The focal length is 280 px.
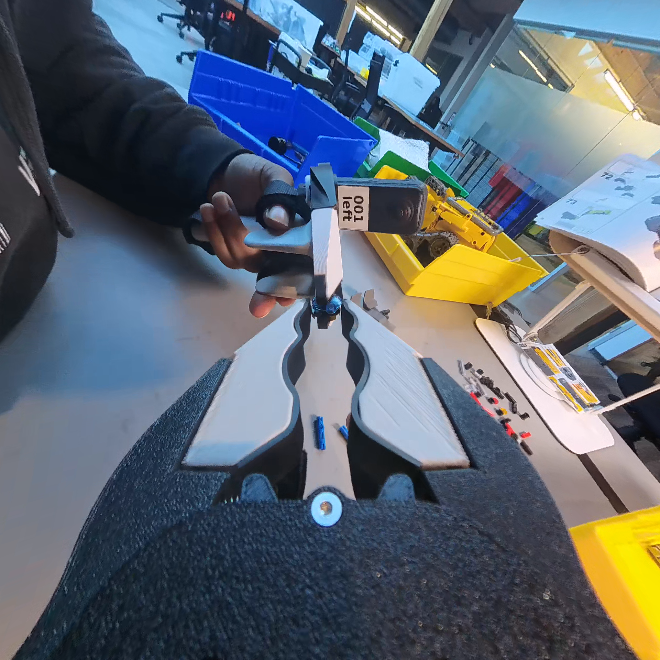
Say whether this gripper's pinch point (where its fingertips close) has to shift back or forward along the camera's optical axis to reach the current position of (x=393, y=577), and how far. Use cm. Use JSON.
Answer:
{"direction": "back", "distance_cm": 10.9}

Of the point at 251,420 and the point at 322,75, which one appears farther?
the point at 322,75

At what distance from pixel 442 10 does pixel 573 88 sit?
2.12 meters

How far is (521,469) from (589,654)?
0.096 ft

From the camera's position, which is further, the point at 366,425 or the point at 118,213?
the point at 118,213

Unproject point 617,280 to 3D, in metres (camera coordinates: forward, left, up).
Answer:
(0.329, -0.342, 0.059)

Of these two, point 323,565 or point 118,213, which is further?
point 118,213

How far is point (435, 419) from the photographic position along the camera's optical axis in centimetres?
7.4

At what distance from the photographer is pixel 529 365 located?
0.43m

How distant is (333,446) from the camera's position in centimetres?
20.8

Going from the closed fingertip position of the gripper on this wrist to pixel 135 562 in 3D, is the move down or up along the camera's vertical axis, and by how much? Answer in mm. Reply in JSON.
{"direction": "down", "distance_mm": 52}

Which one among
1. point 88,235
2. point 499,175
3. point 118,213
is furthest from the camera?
point 499,175

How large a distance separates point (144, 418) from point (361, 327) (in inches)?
5.70

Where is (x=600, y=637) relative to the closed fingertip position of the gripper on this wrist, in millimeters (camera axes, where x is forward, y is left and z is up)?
(-112, -40, -60)

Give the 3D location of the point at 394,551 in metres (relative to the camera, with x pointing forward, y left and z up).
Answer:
(0.046, -0.011, -0.037)

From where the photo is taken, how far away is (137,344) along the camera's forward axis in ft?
0.62

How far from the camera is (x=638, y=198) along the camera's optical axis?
0.34 meters

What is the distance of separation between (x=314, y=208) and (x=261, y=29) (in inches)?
119.56

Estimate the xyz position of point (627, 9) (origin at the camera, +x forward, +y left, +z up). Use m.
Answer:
(3.036, -3.259, 3.515)

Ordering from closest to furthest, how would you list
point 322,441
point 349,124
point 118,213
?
1. point 322,441
2. point 118,213
3. point 349,124

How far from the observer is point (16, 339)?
0.16 meters

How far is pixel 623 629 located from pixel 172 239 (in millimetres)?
455

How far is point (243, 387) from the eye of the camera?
0.271ft

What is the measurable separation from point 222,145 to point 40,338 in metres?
0.21

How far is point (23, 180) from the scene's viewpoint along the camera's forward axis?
0.14 m

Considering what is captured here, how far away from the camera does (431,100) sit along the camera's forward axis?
4977 mm

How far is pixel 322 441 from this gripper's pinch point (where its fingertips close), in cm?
10.7
